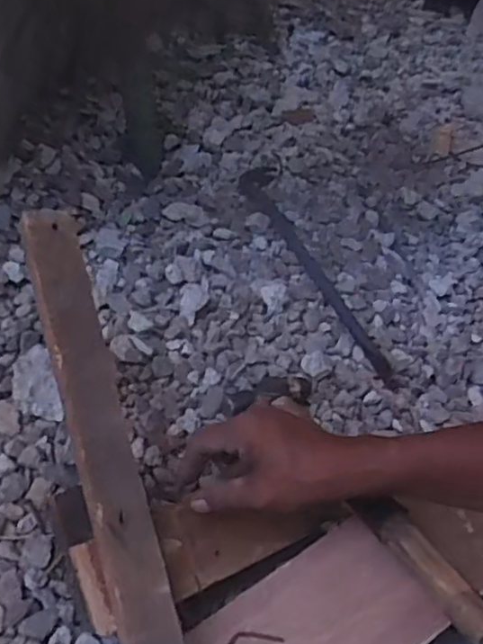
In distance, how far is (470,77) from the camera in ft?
4.343

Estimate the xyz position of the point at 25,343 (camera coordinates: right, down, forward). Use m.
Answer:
(-0.216, 0.021, 0.656)

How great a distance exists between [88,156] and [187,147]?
14.7cm

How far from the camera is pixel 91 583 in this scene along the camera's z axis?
0.463 m

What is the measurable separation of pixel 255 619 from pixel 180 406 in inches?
9.11

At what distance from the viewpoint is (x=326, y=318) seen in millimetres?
778

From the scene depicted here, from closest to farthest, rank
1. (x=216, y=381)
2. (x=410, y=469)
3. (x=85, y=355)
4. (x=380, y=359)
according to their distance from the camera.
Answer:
(x=410, y=469) < (x=85, y=355) < (x=216, y=381) < (x=380, y=359)

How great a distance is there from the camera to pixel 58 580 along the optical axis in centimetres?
53.7

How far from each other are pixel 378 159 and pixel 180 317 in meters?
0.578

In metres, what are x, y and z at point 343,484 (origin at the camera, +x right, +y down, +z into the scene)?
(0.071, 0.113, 0.436)

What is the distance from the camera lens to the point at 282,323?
75.6 cm

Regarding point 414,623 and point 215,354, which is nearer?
point 414,623

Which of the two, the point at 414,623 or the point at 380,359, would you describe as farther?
the point at 380,359

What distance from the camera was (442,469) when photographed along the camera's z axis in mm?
427

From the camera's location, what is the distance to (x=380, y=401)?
70.8 cm

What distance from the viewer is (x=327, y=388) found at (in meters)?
0.703

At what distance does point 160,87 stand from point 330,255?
19.16 inches

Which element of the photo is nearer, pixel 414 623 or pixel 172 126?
pixel 414 623

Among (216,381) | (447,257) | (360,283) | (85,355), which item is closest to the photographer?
(85,355)

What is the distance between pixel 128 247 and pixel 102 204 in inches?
3.97

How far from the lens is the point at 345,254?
0.879 m

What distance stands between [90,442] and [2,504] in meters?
0.162

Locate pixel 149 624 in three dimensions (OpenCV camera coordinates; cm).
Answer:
(-6.2, 20.5, 43.1)
